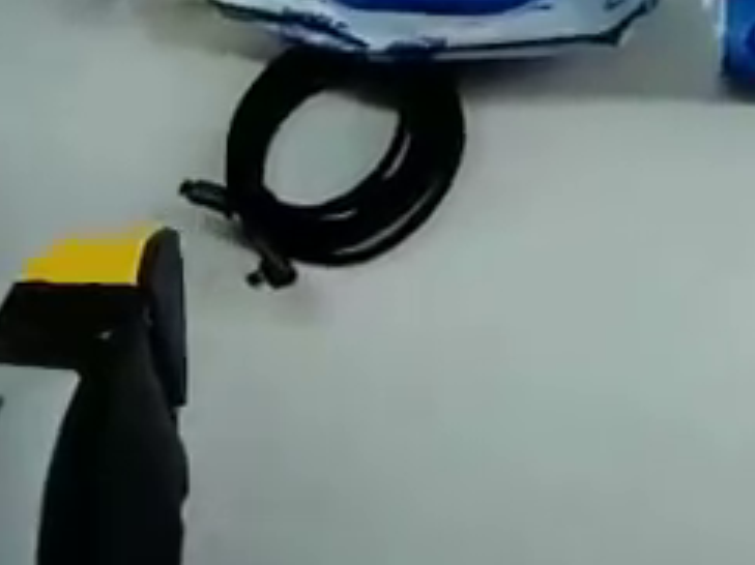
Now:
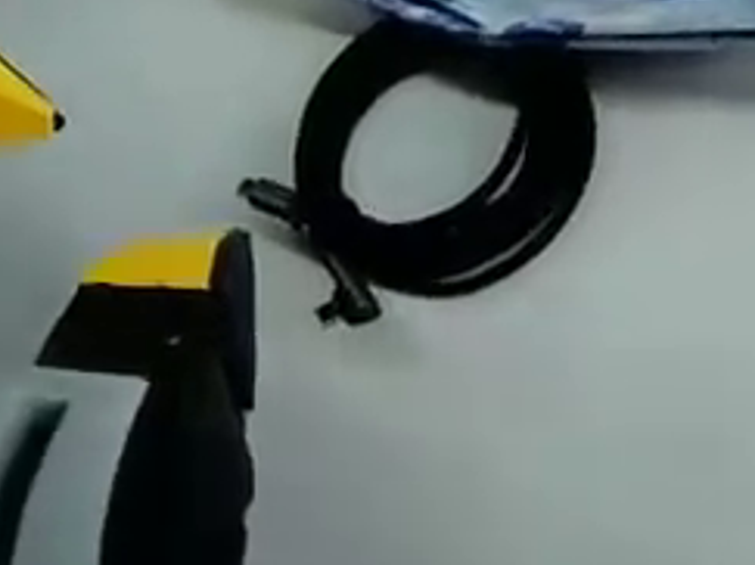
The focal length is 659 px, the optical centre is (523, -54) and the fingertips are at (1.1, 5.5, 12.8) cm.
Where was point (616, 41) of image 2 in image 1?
[473, 52]
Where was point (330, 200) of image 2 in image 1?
[254, 193]
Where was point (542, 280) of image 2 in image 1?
[426, 249]
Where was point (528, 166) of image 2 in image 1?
[409, 156]
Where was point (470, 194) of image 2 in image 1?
[363, 180]
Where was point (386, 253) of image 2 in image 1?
[299, 232]
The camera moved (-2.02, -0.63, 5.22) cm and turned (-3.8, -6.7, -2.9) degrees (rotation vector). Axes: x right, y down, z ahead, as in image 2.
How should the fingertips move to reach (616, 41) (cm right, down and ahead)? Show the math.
Same point in image 1: (473, 52)
Lens distortion: small
Corrected for the turn = (473, 52) rotated by (3.8, 6.7, 2.9) degrees = (546, 7)
Shift in x = 546 − 616 = -70 px
Pixels from centre = 546 − 523 = 23 px
Depth = (focal length × move right − pixels from centre × move ahead) / shift = (659 × (-2.02) − 23 × 5.22) / (-70) = (-1331.18 − 120.06) / (-70) = -1451.24 / (-70) = 20.7 cm
Right of the camera = (x − centre x) × depth / focal length = (616 − 523) × 20.7 / 659 = 2.9 cm
Down from the camera = (y − centre y) × depth / focal length = (41 − (-54)) × 20.7 / 659 = 3.0 cm
Offset = (right, down, depth) − fingertips = (2.9, 3.0, 20.7) − (1.1, 5.5, 12.8) = (1.8, -2.5, 7.9) cm
Between the fingers? no
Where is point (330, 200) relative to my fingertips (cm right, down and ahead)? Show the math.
Same point in image 1: (254, 193)
Lens distortion: too large to triangulate
Depth ≈ 20.5 cm
Right of the camera ≈ -6.5 cm
Down from the camera ≈ 8.6 cm
Offset = (right, down, depth) − fingertips = (-6.5, 8.6, 20.5) − (1.1, 5.5, 12.8) = (-7.6, 3.1, 7.7) cm
Between the fingers? no
